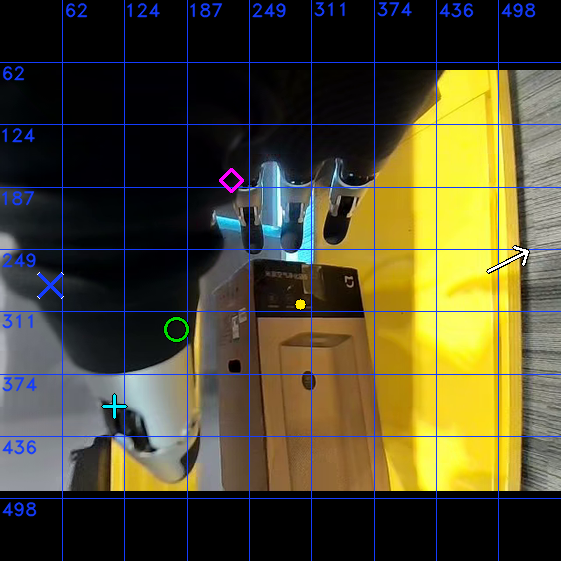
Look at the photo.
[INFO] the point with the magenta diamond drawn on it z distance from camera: 2.4 inches
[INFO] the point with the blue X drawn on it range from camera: 2.2 inches
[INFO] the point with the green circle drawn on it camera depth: 3.0 inches
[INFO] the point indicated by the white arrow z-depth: 19.0 inches
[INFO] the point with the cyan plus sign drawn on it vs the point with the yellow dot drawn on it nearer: the point with the cyan plus sign drawn on it
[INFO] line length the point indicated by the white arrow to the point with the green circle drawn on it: 25.4 inches
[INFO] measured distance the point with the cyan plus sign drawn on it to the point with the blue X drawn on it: 1.7 inches
